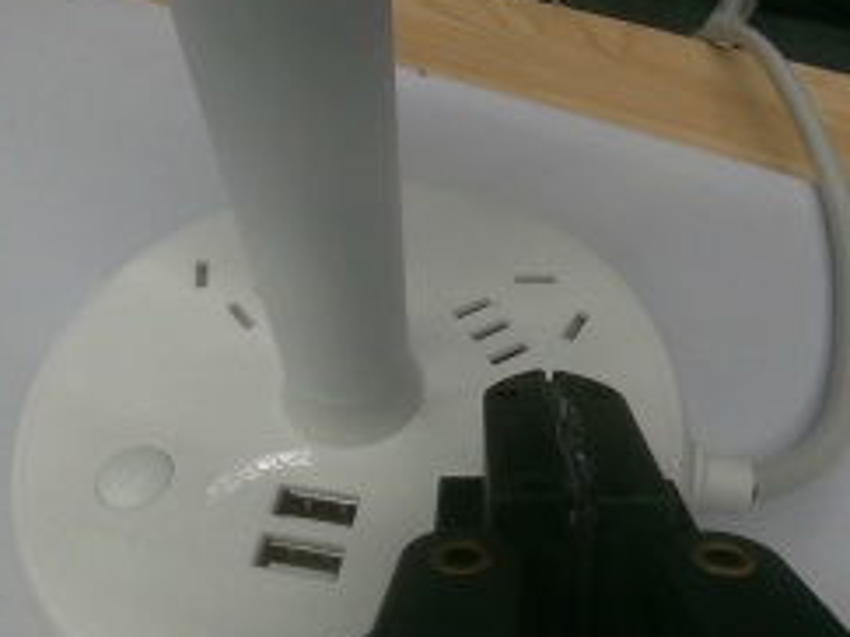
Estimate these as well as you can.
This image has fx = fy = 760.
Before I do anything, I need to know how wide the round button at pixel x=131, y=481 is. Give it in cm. 1.2 cm.
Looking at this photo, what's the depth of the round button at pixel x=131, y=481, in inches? 4.8 in.
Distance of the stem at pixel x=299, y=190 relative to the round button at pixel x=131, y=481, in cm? 6.1 cm.
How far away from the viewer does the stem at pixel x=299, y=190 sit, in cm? 8.9 cm.
